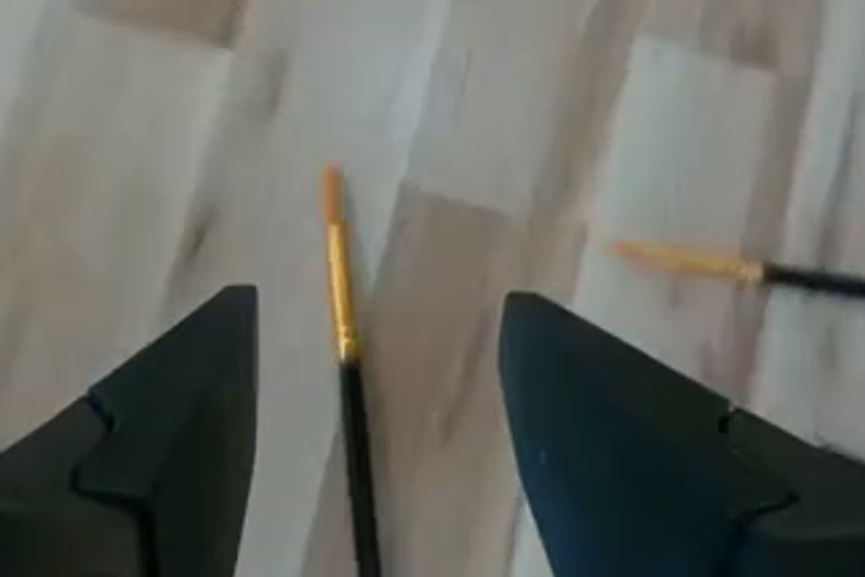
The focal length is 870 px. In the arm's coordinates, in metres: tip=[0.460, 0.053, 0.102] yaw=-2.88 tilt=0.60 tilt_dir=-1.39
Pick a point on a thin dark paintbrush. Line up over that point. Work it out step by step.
Thin dark paintbrush: at (353, 407)
Spot straight below the gripper: (335, 374)
Offset right in the image: about 0.003 m
Offset up in the image: about -0.007 m
Image right, in the arm's axes = (cos(yaw), sin(yaw)) = (cos(-2.88), sin(-2.88)) = (-0.966, -0.259)
Image up, in the arm's axes = (-sin(yaw), cos(yaw)) = (0.259, -0.966)
Move = offset right * image right + offset up * image up = 0.003 * (-0.966, -0.259) + (-0.007) * (0.259, -0.966) = (-0.005, 0.006) m
Goal = tip + move = (0.460, 0.053) + (-0.005, 0.006) = (0.455, 0.059) m
Distance to move = sqrt((-0.005)^2 + 0.006^2) = 0.008 m
Lined up before moving (within 0.02 m)? 0.008 < 0.02, so yes
